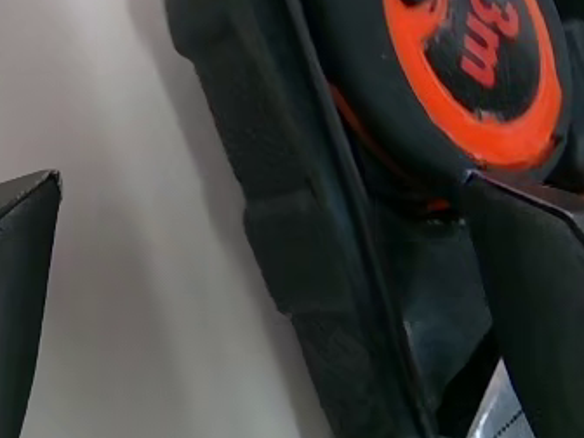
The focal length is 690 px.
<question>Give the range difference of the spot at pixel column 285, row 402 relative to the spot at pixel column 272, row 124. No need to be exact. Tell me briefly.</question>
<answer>By about 2 centimetres.</answer>
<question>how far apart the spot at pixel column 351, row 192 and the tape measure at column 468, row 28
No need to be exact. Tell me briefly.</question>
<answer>Best guess: 4 centimetres.</answer>
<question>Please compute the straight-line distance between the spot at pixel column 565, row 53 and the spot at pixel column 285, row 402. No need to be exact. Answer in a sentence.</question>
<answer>That's roughly 8 centimetres.</answer>
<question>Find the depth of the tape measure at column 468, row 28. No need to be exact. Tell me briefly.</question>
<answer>Estimated at 12 centimetres.</answer>
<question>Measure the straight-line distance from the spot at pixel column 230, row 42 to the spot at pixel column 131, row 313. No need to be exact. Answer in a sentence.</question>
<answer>It comes to 5 centimetres.</answer>
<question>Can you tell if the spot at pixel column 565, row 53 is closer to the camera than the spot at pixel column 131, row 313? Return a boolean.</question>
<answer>False</answer>
